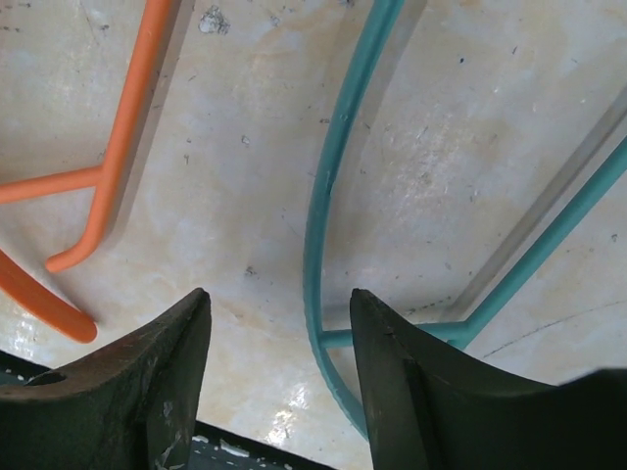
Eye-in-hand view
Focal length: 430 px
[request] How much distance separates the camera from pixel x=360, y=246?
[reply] 165 millimeters.
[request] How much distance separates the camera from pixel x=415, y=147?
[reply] 151 millimeters.
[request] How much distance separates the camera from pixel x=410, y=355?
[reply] 87 millimeters.
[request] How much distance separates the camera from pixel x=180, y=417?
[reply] 104 millimeters.
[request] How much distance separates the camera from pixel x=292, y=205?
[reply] 159 millimeters.
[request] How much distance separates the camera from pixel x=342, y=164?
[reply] 153 millimeters.
